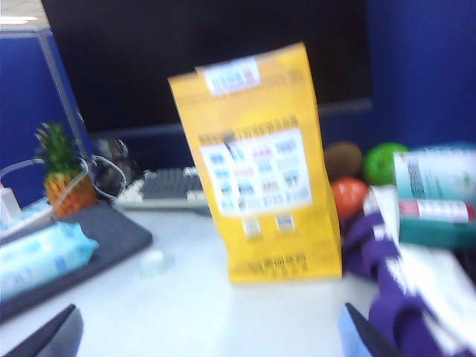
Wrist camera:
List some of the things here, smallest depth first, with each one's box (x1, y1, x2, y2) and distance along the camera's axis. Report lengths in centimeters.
1. purple and white cloth: [343, 187, 476, 357], 29.1 cm
2. yellow paper bag: [169, 44, 341, 282], 36.0 cm
3. blue plastic packet: [0, 222, 99, 301], 50.3 cm
4. red tomato: [332, 177, 368, 221], 51.1 cm
5. green apple: [364, 142, 409, 186], 51.7 cm
6. brown kiwi: [324, 141, 363, 180], 53.3 cm
7. black tray: [0, 202, 152, 322], 61.6 cm
8. black monitor: [42, 0, 371, 138], 67.4 cm
9. pineapple: [36, 123, 96, 218], 75.9 cm
10. computer keyboard: [115, 167, 208, 209], 77.0 cm
11. white power strip: [0, 198, 53, 239], 79.7 cm

